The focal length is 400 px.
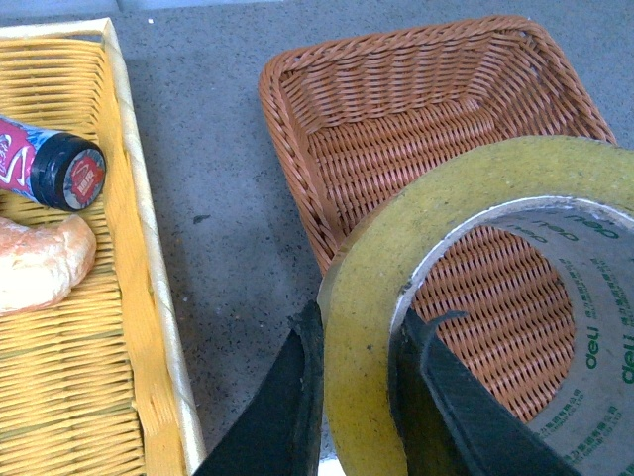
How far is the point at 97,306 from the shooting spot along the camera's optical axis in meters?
0.254

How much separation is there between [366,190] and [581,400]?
8.43 inches

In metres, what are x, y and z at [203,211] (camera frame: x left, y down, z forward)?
(0.085, -0.024, 0.296)

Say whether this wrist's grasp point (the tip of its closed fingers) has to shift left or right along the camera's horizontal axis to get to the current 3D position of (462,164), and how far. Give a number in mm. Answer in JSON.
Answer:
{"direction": "right", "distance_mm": 25}

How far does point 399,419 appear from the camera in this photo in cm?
8.8

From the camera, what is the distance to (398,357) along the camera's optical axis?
0.092m

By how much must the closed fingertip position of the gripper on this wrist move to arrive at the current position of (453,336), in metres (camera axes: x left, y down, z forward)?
(-0.085, 0.047, 0.174)

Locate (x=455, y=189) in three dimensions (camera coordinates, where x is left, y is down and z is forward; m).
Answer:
(-0.033, -0.013, 0.093)

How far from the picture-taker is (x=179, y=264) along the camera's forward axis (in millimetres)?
279

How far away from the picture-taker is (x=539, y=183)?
0.094 m

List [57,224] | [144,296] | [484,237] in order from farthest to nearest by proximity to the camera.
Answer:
[484,237], [57,224], [144,296]

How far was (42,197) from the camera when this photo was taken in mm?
237

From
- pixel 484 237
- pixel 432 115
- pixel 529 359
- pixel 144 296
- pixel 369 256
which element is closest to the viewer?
pixel 369 256

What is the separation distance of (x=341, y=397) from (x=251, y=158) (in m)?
0.261

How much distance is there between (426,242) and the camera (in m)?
0.092

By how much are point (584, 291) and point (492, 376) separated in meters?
0.161

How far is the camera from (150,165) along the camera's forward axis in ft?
0.986

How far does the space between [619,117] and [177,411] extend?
485 millimetres

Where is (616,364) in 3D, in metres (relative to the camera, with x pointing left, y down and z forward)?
(-0.091, 0.037, 0.119)

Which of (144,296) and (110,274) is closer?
(144,296)

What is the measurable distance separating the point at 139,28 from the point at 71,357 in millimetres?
281

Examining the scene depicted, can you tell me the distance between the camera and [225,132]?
1.069ft

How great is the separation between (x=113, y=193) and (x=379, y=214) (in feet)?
0.723

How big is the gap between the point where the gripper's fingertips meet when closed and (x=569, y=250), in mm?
77

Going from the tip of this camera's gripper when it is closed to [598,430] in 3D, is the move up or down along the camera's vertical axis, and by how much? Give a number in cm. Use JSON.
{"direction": "down", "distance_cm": 3.5}

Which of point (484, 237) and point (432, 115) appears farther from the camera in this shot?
point (432, 115)

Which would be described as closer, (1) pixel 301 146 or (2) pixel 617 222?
(2) pixel 617 222
